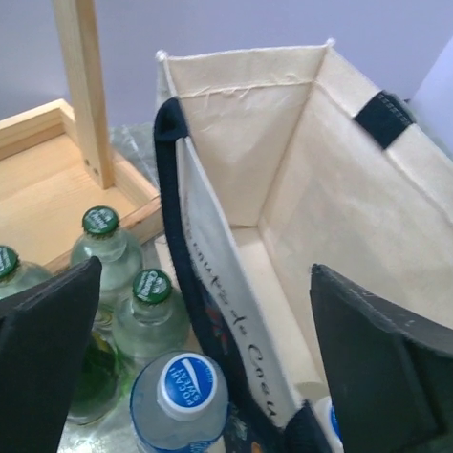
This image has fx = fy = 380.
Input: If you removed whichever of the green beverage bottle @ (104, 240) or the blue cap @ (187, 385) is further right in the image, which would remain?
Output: The green beverage bottle.
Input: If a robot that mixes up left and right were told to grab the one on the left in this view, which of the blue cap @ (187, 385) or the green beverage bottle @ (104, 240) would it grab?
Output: The blue cap.
